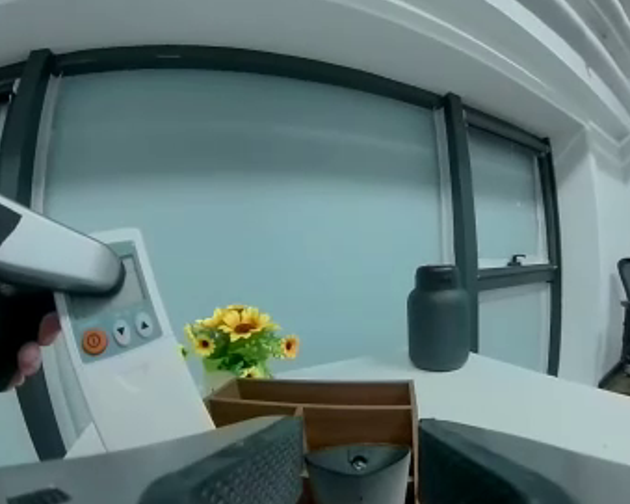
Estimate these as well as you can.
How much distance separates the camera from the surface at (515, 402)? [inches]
about 12.8 inches
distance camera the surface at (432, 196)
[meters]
about 1.206 meters
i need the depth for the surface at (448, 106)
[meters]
about 1.171 meters
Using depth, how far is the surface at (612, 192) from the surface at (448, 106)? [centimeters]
about 152.9 centimeters
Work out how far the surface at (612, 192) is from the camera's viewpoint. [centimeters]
about 136.7 centimeters
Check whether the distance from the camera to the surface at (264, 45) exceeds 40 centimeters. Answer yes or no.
yes
